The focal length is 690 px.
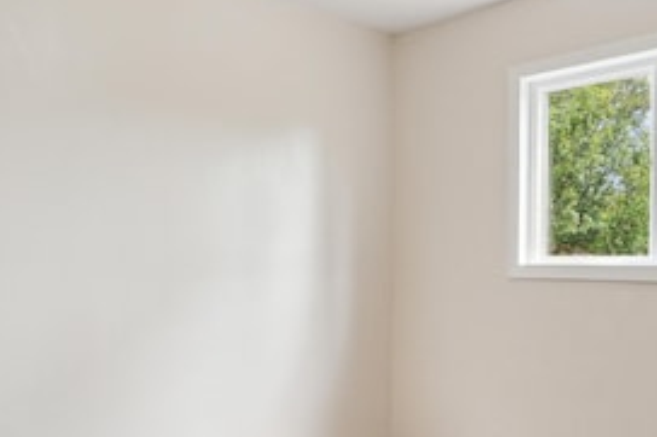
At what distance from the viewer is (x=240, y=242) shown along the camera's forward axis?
10.5 ft

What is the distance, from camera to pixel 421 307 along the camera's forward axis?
3.65m

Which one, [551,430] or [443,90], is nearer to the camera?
[551,430]

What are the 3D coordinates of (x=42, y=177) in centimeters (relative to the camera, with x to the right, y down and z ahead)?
(-102, -14, 268)

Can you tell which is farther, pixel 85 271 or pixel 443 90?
pixel 443 90

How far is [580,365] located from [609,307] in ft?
0.97

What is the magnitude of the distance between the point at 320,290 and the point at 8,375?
1446 mm

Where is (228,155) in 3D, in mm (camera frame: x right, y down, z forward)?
(-425, -272, 3170)

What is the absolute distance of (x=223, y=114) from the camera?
317cm

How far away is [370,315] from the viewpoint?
3.73 metres

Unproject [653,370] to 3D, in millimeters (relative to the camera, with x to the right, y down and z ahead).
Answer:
(1326, 620, 2616)

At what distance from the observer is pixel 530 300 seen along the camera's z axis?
3.11 m

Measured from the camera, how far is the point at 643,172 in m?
2.82

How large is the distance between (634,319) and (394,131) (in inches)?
67.2

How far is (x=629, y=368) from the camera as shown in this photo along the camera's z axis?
2698 millimetres

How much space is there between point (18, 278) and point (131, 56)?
0.97 meters

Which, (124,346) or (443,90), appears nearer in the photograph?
(124,346)

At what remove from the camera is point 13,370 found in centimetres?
258

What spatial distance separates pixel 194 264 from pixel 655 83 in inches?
82.8

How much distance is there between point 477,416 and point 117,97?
7.15 feet

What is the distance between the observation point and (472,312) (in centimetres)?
337
